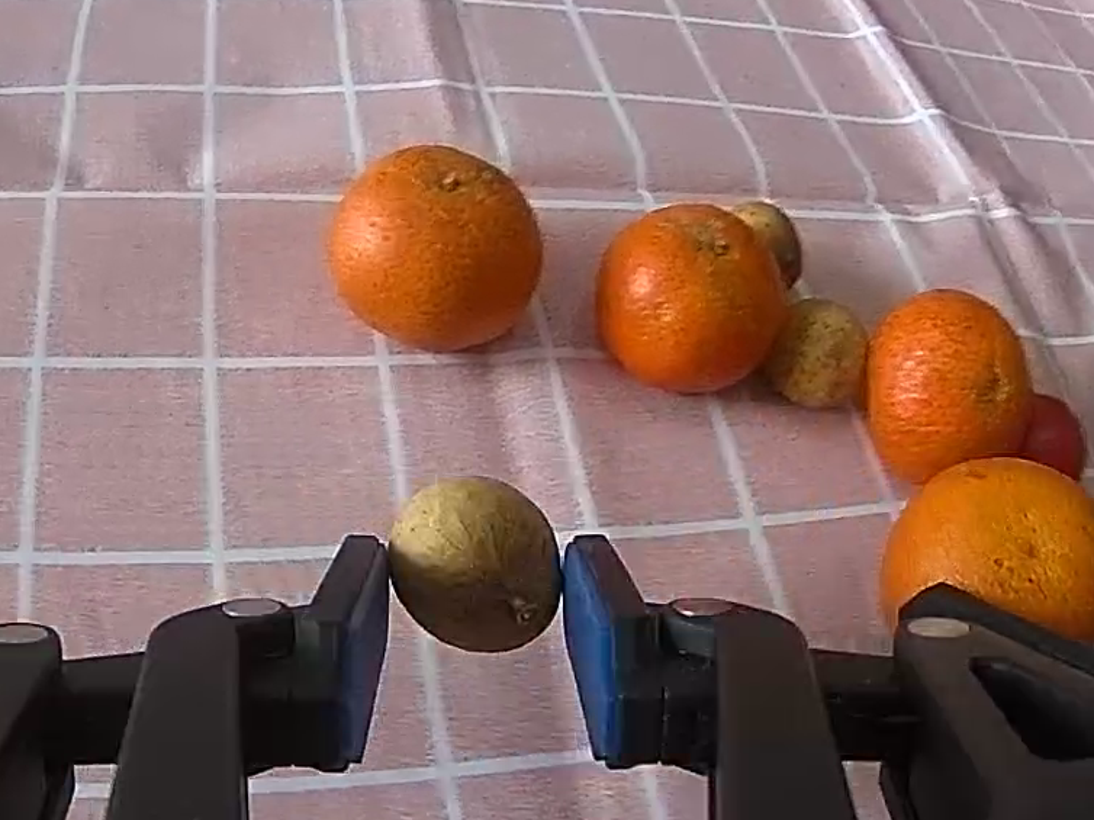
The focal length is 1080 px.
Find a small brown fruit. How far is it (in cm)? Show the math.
Pixel: (478, 565)
Edge pixels: (474, 478), (474, 652)
Apparent span = 652 - 478 = 174 px
Physical span ≈ 2.4 cm
Distance from the camera = focal length · physical span / apparent span = 1080 · 2.4 / 174 = 14.9 cm
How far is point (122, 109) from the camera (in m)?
0.277
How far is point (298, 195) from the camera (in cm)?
26.8
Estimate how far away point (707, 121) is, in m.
0.319
